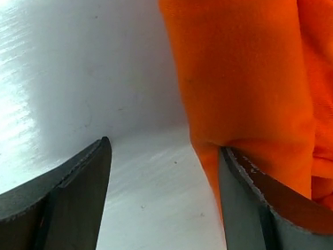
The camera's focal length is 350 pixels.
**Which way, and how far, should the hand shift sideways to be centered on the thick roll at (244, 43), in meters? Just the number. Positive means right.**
0.03

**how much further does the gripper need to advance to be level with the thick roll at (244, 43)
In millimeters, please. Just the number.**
12

